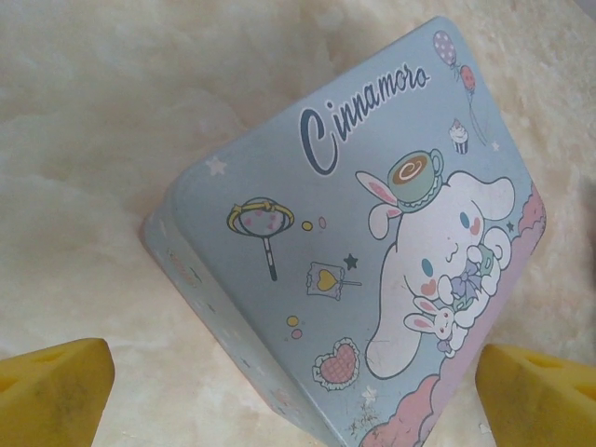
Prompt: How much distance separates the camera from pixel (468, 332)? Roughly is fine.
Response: Around 16 cm

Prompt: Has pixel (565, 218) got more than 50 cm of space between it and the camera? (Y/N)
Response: N

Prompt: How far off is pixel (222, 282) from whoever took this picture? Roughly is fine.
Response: Around 11 cm

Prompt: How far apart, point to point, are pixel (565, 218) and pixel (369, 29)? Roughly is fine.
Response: Around 29 cm

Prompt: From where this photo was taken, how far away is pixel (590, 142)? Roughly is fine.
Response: Around 44 cm

